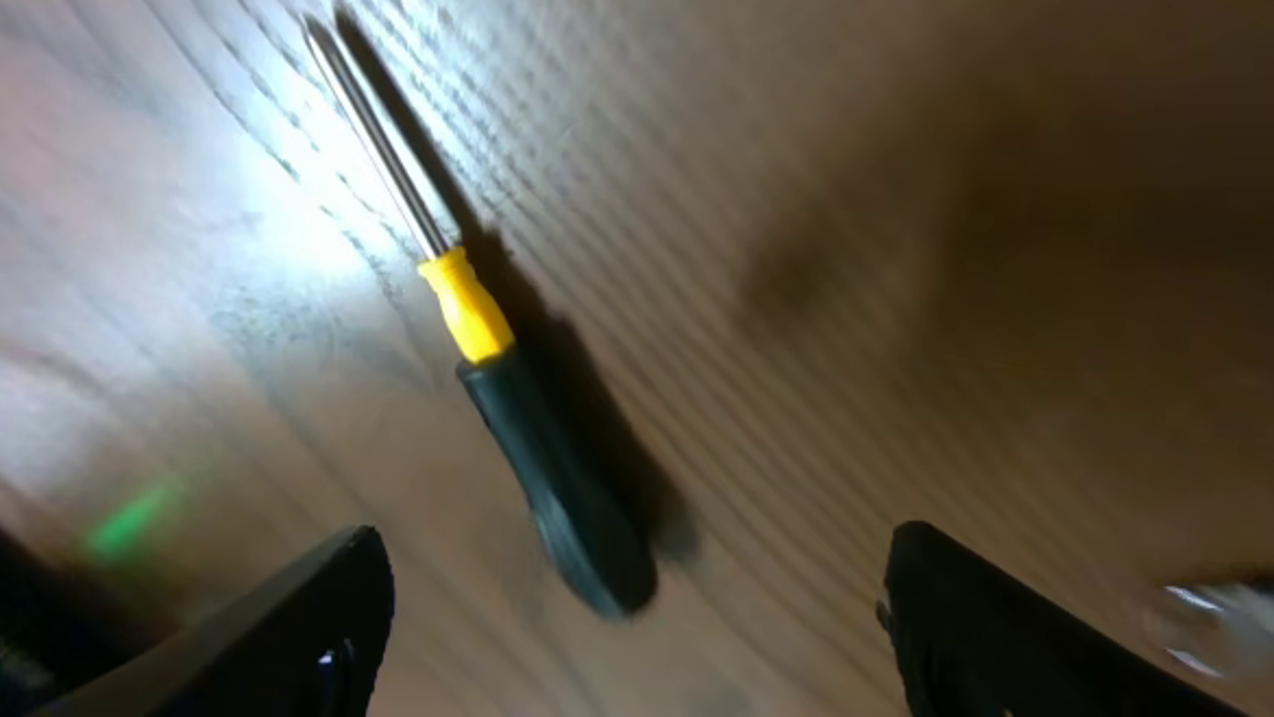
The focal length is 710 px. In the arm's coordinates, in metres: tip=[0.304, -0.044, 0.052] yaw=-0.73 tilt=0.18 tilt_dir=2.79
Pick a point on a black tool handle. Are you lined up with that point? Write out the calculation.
Black tool handle: at (595, 541)
Where the gripper would land: (677, 341)
Offset right in the picture ≈ -0.015 m
Offset up in the picture ≈ -0.049 m
Picture right, in the arm's axes = (cos(yaw), sin(yaw)) = (cos(-0.73), sin(-0.73)) = (0.745, -0.667)
Picture up, in the arm's axes = (-sin(yaw), cos(yaw)) = (0.667, 0.745)
Move = offset right * picture right + offset up * picture up = -0.015 * (0.745, -0.667) + (-0.049) * (0.667, 0.745) = (-0.044, -0.027) m
Goal = tip + move = (0.304, -0.044) + (-0.044, -0.027) = (0.260, -0.071) m
Length of the move = sqrt((-0.044)^2 + (-0.027)^2) = 0.052 m
Lined up (within 0.02 m)? 0.052 >= 0.02, so no
